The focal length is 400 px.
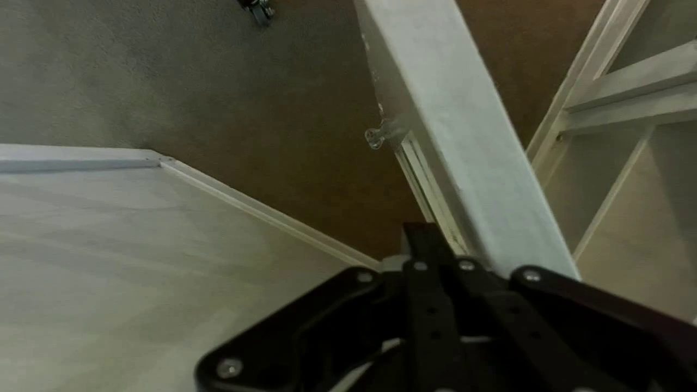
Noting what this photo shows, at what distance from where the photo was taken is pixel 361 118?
108.7cm

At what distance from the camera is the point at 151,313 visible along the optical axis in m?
0.482

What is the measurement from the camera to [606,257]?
67.6 cm

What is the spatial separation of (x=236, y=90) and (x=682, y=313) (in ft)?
3.601

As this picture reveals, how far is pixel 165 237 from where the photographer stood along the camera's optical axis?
0.701 meters

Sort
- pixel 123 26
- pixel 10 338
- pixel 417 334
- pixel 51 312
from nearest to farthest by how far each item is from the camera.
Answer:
pixel 417 334, pixel 10 338, pixel 51 312, pixel 123 26

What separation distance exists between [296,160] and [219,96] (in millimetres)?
281

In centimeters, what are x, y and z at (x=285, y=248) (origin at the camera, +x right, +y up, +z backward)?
(-15.5, -11.8, -93.5)

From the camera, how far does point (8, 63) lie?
1169mm

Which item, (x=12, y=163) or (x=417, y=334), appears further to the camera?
(x=12, y=163)

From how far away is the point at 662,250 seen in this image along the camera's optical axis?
0.665 m

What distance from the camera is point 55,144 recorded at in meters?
1.189

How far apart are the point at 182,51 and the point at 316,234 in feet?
2.076

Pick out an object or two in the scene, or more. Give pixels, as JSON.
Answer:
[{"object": "small knob", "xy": [374, 137]}]

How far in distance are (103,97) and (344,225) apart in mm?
790

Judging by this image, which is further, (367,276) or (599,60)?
(599,60)

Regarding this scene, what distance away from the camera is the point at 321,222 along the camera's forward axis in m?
1.130

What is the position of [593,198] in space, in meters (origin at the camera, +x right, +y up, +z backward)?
(0.474, -0.001, -0.784)
